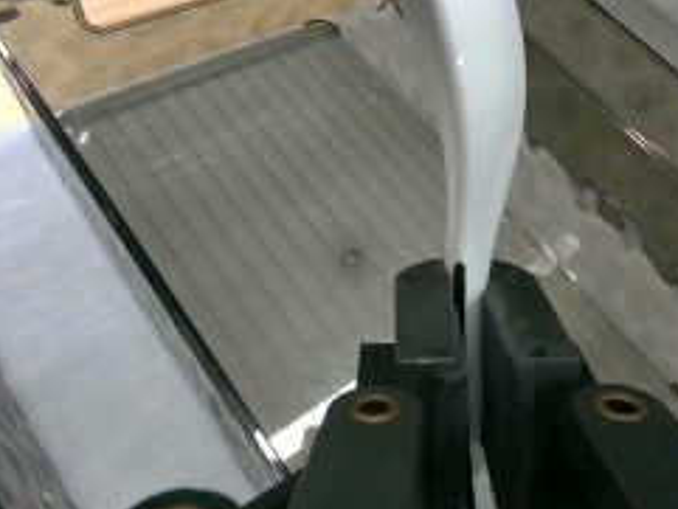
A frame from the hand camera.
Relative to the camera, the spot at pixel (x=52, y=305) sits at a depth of 22.7 cm.
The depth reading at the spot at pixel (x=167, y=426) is 20.7 cm.
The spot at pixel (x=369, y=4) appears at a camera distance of 28.9 cm.
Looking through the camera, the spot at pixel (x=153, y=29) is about 27.3 cm away.
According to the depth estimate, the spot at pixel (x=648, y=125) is 22.6 cm from the camera.
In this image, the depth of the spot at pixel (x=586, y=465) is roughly 6.1 cm.
